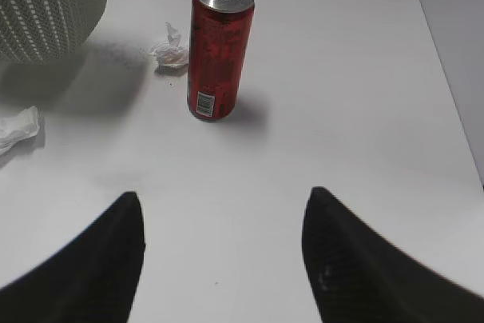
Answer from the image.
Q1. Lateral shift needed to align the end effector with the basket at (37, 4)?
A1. 151 mm left

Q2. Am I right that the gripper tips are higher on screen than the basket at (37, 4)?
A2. no

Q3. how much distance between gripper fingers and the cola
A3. 262 mm

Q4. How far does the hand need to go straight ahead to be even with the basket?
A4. 250 mm

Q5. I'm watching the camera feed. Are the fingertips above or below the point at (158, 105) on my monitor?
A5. below

